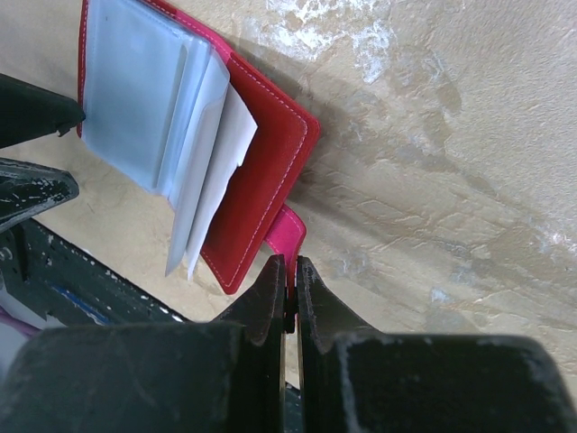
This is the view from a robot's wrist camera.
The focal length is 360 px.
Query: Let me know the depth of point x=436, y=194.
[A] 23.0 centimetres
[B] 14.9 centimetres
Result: B
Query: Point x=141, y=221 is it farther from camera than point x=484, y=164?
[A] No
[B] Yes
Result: B
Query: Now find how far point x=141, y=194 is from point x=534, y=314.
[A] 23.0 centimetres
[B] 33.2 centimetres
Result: A
